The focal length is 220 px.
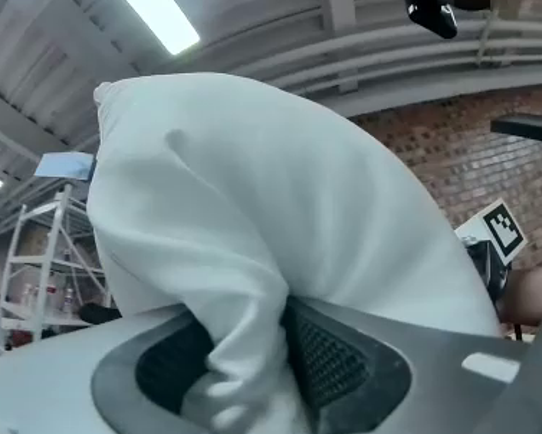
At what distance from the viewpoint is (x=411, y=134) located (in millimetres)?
1304

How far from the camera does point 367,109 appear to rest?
1445 millimetres

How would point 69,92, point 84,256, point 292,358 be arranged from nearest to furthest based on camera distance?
point 292,358, point 69,92, point 84,256

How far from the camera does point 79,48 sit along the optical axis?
0.942m

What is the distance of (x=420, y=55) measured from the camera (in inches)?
43.41

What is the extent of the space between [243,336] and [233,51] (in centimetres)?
186.0

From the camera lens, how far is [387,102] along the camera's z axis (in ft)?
4.668

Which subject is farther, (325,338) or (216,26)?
(216,26)

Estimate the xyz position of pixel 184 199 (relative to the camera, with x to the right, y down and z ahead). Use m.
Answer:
(-0.039, -0.008, 0.094)

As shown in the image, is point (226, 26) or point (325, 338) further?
point (226, 26)

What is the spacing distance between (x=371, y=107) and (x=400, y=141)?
361 mm

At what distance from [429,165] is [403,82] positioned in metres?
0.790

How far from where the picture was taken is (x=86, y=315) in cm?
98.5

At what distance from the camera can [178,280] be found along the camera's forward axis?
0.086m

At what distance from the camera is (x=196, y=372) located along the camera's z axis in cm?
8.5

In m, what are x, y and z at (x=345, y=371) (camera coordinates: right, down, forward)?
(0.028, 0.056, 0.070)

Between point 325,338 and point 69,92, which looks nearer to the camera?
point 325,338

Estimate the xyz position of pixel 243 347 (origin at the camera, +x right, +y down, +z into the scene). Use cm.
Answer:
(-1.0, 5.6, 8.5)

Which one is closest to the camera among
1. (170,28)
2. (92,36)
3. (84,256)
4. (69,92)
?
(170,28)

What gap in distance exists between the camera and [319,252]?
11.2 cm

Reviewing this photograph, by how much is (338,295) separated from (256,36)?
180.8 centimetres

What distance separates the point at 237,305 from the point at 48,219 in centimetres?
217.8

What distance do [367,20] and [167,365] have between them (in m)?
1.958
